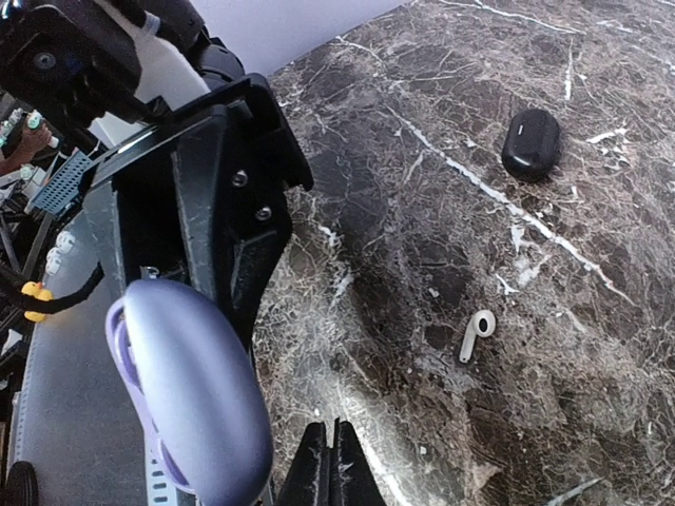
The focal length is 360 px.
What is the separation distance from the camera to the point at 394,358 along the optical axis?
209 millimetres

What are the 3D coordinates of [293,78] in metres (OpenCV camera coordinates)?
(-0.049, -0.254, 0.480)

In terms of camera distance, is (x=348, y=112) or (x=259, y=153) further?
(x=348, y=112)

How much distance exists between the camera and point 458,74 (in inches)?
12.60

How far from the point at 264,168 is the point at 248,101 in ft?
0.098

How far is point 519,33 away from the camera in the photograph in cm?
31.5

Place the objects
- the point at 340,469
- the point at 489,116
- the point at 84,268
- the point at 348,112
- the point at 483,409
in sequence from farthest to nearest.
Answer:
the point at 84,268
the point at 348,112
the point at 489,116
the point at 483,409
the point at 340,469

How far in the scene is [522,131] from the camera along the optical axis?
0.220m

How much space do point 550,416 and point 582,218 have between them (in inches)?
4.92

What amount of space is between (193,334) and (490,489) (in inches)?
6.60

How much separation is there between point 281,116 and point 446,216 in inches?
5.86

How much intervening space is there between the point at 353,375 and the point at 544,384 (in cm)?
11.3

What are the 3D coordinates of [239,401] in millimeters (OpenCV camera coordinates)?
(-18, 30, 69)

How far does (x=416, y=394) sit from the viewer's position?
19.1 centimetres

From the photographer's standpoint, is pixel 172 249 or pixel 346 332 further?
pixel 346 332

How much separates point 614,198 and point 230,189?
233mm

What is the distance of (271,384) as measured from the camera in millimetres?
238

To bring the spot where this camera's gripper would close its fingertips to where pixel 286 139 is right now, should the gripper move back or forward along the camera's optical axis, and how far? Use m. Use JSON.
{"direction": "forward", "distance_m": 0.048}

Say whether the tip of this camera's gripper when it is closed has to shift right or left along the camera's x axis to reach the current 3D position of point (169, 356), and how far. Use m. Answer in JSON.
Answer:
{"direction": "left", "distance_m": 0.032}

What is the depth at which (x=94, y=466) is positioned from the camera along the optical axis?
0.266 metres

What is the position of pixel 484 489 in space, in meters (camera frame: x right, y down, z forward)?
(0.080, 0.120, 0.145)

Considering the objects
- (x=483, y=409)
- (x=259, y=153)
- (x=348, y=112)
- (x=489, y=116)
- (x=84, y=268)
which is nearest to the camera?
(x=259, y=153)

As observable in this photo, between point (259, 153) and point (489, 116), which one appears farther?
point (489, 116)

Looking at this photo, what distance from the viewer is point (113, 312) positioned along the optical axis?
8.9 cm

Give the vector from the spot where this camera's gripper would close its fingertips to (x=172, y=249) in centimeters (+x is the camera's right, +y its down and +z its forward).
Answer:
(-6.9, -5.4, 5.6)

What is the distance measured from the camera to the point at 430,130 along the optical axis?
0.971 feet

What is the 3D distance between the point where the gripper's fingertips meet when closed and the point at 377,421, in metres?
0.112
